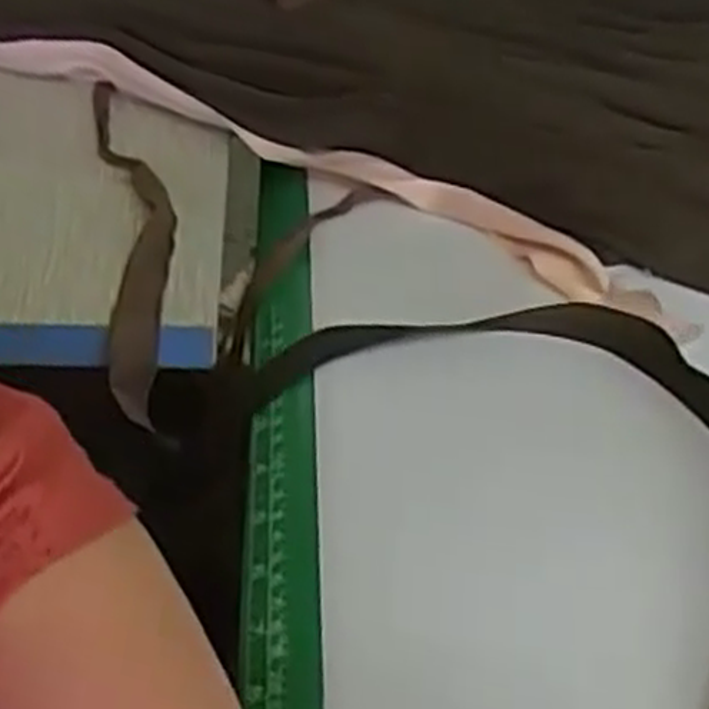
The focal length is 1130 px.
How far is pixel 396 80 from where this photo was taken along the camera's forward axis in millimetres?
594

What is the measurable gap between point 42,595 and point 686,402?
0.276m

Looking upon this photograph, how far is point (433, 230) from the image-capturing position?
570 mm

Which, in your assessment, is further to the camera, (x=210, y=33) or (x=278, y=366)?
(x=210, y=33)

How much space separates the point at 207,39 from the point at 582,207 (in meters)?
0.224

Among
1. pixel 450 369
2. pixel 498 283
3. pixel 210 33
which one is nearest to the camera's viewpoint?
pixel 450 369

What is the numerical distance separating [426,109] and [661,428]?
209mm

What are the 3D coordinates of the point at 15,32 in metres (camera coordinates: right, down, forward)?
(-0.195, -0.186, 0.631)

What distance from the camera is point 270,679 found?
394 mm

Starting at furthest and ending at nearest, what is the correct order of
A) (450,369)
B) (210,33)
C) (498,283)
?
(210,33) > (498,283) > (450,369)

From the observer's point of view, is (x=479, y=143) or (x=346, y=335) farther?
(x=479, y=143)

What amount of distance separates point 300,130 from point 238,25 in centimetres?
7.6

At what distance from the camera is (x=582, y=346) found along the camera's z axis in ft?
1.653

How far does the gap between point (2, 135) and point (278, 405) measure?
24.3 cm

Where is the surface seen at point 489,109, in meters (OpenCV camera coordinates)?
(0.069, -0.126, 0.580)

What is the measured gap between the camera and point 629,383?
19.47 inches

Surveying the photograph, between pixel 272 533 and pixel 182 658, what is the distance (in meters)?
0.119

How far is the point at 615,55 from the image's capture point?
60.9cm

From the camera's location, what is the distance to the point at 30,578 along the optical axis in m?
0.315

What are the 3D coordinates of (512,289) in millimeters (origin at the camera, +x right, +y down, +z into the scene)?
(76, -32, 551)

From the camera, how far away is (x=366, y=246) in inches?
22.41

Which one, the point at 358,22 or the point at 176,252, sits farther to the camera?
the point at 358,22

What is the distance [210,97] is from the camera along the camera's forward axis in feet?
1.954
